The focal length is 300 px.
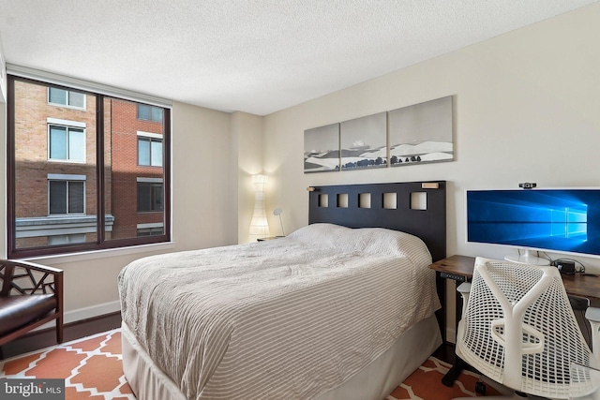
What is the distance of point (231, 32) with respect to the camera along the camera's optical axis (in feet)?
7.38

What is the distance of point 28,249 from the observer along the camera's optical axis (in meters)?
2.96

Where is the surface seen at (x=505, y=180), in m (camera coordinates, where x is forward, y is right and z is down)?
(2.31, 1.59, -0.15)

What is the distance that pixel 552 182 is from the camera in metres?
2.09

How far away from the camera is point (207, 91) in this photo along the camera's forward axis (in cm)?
348

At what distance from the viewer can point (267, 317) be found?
1353 millimetres

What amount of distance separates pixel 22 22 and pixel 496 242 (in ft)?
12.1

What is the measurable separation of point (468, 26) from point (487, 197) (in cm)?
127

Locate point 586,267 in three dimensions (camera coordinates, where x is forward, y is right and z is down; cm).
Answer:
(198, 190, 45)

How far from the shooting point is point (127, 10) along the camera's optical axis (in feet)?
6.47

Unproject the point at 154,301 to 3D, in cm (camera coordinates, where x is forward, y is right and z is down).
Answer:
(169, -82, 57)

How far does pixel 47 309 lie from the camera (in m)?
2.40

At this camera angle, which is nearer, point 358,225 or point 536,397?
point 536,397

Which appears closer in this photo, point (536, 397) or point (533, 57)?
point (536, 397)

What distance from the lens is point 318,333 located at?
1484mm

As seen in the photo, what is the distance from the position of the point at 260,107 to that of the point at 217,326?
3.37m

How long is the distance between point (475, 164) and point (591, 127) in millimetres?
704

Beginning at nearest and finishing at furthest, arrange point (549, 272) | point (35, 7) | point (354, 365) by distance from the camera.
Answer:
1. point (549, 272)
2. point (354, 365)
3. point (35, 7)

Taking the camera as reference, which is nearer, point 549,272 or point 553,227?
point 549,272

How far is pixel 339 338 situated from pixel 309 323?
0.22 metres

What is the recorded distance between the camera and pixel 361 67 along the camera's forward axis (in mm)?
2887

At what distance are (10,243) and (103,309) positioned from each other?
1085 millimetres

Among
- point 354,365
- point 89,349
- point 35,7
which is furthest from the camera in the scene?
point 89,349
